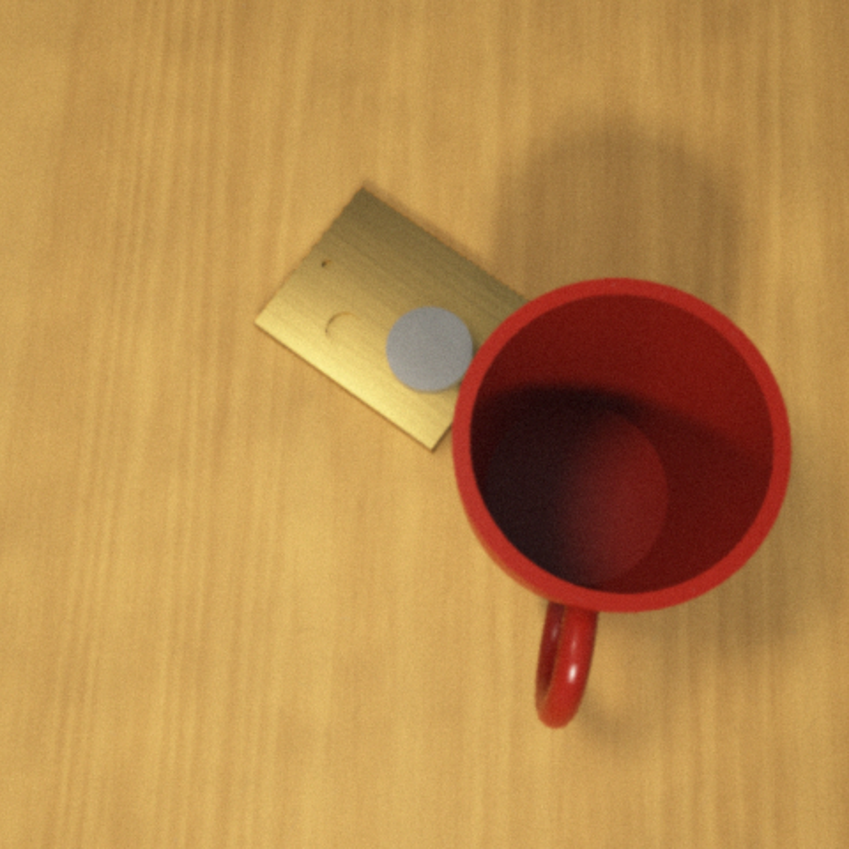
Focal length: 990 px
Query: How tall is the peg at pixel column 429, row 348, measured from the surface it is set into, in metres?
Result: 0.007 m
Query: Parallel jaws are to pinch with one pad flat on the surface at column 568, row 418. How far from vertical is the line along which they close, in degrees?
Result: 0°
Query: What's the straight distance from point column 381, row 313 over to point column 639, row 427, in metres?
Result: 0.108 m
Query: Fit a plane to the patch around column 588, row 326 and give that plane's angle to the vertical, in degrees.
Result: 1°
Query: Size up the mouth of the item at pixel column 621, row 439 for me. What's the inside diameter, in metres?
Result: 0.081 m
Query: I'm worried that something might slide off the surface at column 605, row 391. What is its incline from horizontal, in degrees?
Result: 84°
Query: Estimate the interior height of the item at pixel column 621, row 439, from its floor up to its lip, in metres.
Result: 0.112 m
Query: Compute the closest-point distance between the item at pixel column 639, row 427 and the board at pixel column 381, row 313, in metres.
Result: 0.013 m
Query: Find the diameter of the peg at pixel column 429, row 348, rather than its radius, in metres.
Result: 0.033 m
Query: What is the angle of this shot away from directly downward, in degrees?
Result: 11°
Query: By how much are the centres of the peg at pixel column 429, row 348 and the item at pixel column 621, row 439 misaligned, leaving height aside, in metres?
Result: 0.077 m
